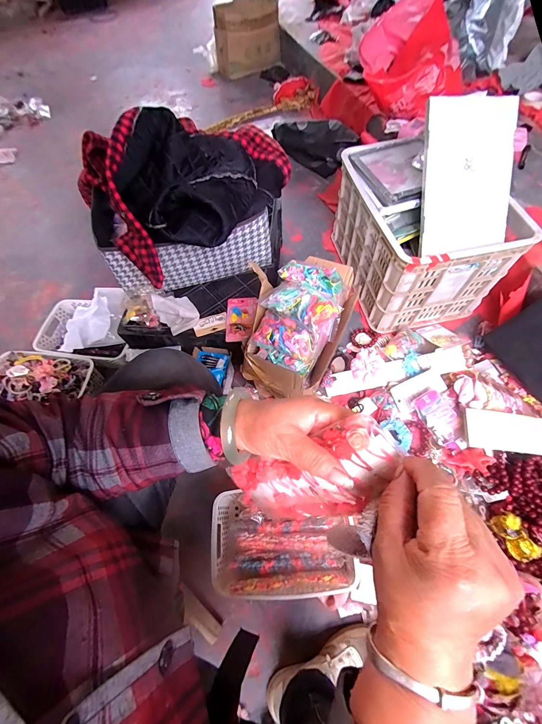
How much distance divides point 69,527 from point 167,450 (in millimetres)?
91

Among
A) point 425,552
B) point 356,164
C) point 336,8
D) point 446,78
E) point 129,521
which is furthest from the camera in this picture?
point 336,8

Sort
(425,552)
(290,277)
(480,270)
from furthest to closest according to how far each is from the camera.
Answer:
(480,270) → (290,277) → (425,552)

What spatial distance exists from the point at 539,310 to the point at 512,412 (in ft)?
0.914

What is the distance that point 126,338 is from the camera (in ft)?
2.648

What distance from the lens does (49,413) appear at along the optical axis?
28.5 centimetres

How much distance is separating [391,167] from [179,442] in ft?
3.033

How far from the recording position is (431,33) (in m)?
0.996

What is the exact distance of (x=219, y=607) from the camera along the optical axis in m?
0.646

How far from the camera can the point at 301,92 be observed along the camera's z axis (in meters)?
1.564

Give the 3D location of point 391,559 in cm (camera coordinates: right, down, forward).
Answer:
(7.4, 12.1, 18.2)

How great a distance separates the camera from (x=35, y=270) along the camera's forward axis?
1165mm

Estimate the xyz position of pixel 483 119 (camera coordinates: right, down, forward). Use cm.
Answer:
(50.0, -57.0, 69.5)

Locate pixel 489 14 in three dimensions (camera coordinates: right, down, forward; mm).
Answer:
(830, -1318, 1122)

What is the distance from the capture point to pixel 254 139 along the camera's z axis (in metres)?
0.707

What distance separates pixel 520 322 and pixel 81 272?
143.9 cm

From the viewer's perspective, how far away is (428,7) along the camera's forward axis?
1049mm

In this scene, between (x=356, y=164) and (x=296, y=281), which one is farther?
(x=356, y=164)

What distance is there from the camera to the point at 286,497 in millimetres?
327

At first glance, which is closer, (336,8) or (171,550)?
(171,550)

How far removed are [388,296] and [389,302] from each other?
0.021 metres

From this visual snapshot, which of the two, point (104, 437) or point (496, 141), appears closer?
point (104, 437)

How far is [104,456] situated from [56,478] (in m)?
0.042
